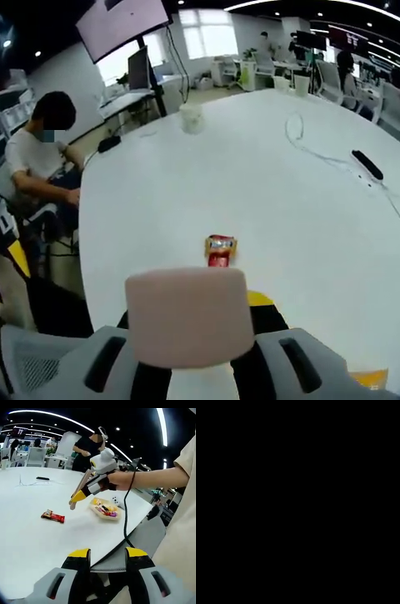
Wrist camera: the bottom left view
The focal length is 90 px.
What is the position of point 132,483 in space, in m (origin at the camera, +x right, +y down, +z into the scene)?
(0.110, -0.074, 0.257)

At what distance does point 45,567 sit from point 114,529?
0.340 meters

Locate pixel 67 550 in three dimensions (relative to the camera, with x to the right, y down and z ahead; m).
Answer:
(-0.095, 0.132, 0.226)

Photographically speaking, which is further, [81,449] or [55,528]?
[81,449]

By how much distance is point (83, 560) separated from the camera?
0.076m

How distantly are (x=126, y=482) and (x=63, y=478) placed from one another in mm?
716

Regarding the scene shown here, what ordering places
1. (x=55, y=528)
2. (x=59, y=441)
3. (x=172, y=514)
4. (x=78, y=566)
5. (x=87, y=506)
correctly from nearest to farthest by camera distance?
(x=78, y=566)
(x=55, y=528)
(x=87, y=506)
(x=172, y=514)
(x=59, y=441)

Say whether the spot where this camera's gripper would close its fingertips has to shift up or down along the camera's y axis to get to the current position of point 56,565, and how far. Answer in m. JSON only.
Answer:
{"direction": "down", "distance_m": 0.099}

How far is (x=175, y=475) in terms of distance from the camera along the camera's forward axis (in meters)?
0.194

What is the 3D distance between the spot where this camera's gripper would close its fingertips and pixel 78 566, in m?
0.063

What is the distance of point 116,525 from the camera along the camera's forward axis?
0.447 metres

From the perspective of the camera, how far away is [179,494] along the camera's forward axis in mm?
3678

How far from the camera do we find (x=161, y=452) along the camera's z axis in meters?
2.505

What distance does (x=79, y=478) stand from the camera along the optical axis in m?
0.983

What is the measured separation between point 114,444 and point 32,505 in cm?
562.9

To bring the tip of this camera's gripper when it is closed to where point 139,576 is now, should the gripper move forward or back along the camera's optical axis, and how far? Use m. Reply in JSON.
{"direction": "back", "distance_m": 0.078}

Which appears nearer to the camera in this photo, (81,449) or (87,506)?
(87,506)

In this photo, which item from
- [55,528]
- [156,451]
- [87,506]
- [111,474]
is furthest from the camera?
[156,451]

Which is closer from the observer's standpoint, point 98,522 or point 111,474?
point 111,474

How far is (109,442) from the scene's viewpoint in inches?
164.85

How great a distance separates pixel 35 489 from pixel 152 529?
71.4cm

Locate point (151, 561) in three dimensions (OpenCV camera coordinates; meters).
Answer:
(0.052, 0.055, 0.060)

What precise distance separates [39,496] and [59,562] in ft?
1.151

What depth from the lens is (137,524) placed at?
0.551m

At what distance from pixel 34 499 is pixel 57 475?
548 mm

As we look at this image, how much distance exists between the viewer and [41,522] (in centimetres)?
26.7

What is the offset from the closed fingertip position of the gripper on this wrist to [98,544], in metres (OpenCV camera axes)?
(-0.009, 0.086, 0.167)
